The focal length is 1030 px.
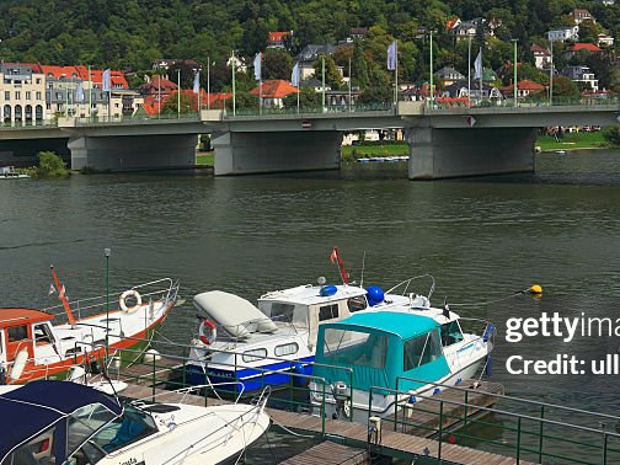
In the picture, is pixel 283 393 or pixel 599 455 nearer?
pixel 599 455

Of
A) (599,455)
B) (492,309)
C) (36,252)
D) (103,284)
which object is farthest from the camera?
(36,252)

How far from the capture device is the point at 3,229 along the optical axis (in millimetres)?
62448

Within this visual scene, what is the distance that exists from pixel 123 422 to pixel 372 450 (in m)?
4.54

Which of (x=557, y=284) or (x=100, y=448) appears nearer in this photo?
(x=100, y=448)

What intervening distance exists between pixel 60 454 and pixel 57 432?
0.31 meters

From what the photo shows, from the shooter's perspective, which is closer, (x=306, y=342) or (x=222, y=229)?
(x=306, y=342)

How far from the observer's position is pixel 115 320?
28395mm

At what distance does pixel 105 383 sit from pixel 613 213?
159 ft

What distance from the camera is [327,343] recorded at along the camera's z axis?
68.3ft

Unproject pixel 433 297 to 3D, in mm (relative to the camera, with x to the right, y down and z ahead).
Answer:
(4390, 2290, 36300)

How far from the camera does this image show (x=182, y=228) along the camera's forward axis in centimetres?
6112

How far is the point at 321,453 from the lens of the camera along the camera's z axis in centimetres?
1767

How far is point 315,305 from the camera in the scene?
24944 mm

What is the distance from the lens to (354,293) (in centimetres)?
2634

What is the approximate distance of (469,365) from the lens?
74.2 feet

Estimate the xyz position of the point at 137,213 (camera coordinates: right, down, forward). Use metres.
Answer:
(-11.72, -1.31, 70.58)

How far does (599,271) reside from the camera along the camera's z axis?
41.1 metres

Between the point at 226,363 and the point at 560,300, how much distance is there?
15742 millimetres

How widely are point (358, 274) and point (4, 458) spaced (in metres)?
29.9

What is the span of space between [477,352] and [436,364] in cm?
235

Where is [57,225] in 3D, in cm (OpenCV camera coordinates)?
(-1545, -43, 6386)

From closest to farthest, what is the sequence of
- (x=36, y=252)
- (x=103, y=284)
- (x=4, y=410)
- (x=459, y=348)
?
(x=4, y=410), (x=459, y=348), (x=103, y=284), (x=36, y=252)
